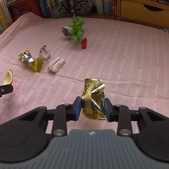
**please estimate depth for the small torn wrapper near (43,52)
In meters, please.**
Approx. 0.285 m.

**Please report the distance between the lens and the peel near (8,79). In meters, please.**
Approx. 0.213 m.

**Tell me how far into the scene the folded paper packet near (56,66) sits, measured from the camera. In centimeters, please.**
Approx. 26.3 cm.

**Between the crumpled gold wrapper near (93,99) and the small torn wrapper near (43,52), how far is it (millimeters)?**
Approx. 214 mm.

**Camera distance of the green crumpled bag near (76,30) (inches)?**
Approx. 11.1 in.

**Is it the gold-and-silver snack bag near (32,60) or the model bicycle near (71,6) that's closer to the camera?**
The gold-and-silver snack bag.

